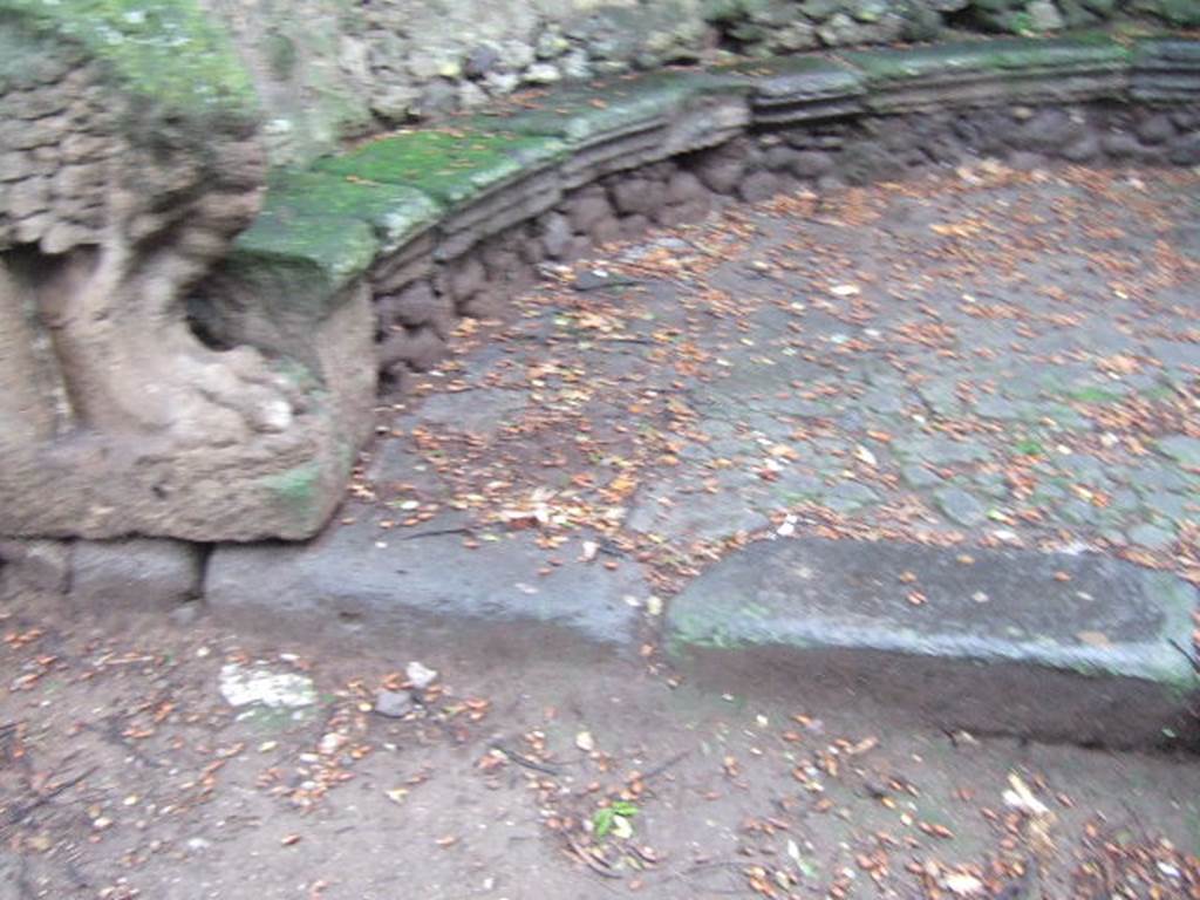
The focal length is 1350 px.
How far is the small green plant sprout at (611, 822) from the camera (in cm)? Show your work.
Edge pixels: (592, 816), (635, 816)
Physical span ≈ 8.1 cm
Span in the image = 635 - 592 = 43 px
Distance = focal length * physical span / span in the image = 1350 * 8.1 / 43 = 254.3 cm
